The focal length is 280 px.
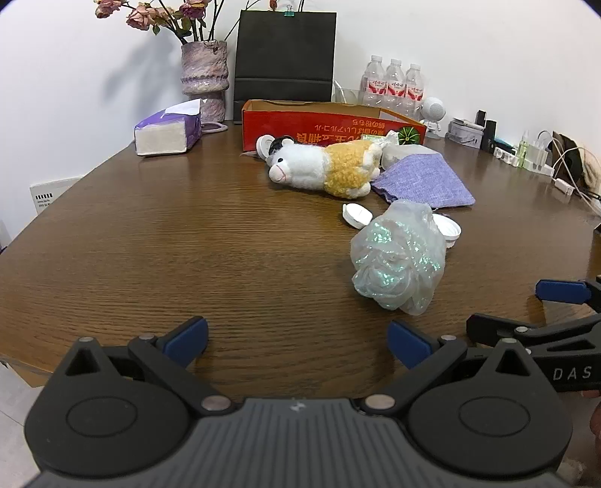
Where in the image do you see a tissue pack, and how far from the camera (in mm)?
[167,129], 411 mm

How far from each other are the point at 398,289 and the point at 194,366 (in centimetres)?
12.2

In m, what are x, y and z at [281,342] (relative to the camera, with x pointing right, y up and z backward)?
(-0.010, -0.051, -0.154)

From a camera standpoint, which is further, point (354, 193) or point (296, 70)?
point (296, 70)

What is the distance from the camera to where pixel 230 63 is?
0.66 m

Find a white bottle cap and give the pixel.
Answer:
(448, 229)

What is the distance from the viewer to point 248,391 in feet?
0.42

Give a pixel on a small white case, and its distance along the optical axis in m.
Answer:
[355, 214], 0.255 m

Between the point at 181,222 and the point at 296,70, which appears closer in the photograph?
the point at 181,222

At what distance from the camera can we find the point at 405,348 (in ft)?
0.38

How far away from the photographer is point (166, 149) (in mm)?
432

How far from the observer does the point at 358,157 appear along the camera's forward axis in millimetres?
274

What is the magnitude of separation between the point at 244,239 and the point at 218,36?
0.74 meters

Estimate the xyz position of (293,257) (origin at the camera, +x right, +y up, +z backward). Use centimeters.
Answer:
(-0.4, -0.4, -21.9)

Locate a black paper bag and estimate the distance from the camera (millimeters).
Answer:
(286, 56), 586 millimeters

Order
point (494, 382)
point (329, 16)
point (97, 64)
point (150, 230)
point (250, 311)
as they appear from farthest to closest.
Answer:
point (97, 64)
point (329, 16)
point (150, 230)
point (250, 311)
point (494, 382)

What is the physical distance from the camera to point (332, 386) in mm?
132

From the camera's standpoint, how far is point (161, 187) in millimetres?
322

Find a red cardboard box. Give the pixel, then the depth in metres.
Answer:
(331, 125), 0.426 metres

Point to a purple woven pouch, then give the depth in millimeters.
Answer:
(424, 180), 328 millimeters

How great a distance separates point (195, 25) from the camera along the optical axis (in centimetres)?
48.6

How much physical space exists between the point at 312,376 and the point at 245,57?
28.63 inches

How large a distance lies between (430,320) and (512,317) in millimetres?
79
